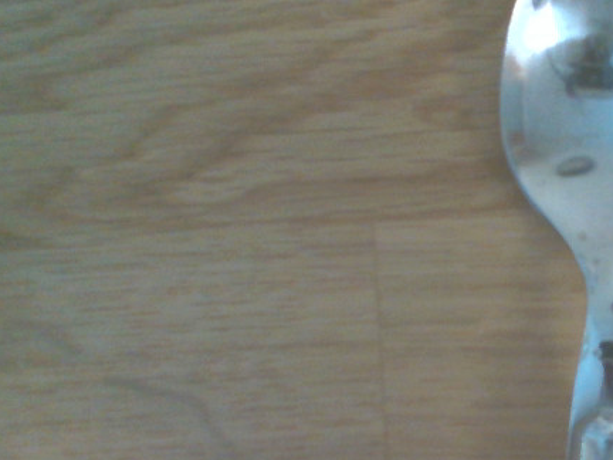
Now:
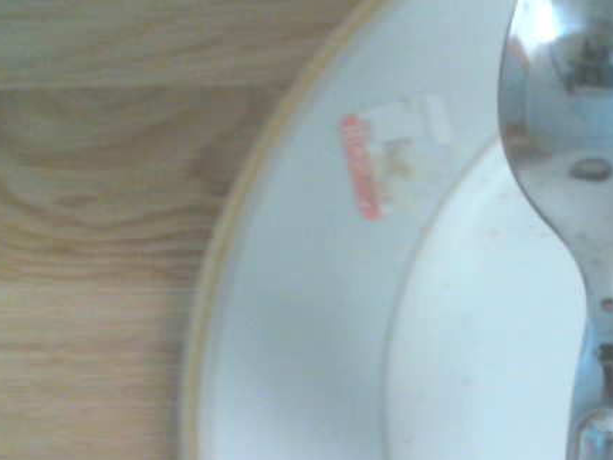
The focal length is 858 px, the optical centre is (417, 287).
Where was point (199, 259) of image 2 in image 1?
out of view
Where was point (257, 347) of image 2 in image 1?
out of view
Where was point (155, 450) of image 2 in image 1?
out of view
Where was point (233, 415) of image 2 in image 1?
out of view
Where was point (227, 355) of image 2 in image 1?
out of view
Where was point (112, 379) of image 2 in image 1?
out of view
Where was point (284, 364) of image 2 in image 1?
out of view
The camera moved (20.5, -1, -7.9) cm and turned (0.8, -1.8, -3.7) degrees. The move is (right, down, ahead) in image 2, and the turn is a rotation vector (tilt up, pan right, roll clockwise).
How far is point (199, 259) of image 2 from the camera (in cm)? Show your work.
Same point in image 1: out of view, so can't triangulate
Depth by eye: about 22.7 cm
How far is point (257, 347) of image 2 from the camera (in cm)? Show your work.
Same point in image 1: out of view, so can't triangulate
Depth by eye: about 20.9 cm
